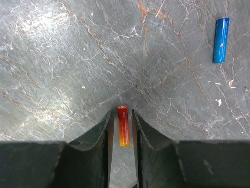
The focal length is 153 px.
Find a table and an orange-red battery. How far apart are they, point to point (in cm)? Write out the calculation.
Table: at (58, 58), depth ≈ 13.0 cm
Orange-red battery: at (123, 125), depth ≈ 14.9 cm
Gap across the image ≈ 8.2 cm
Depth gap = 14.9 - 13.0 = 1.9 cm
Straight-line distance = √(gap across the image² + depth gap²) = √(8.2² + 1.9²) = 8.4 cm
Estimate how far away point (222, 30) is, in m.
0.147
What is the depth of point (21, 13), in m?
0.116
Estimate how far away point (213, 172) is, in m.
0.032
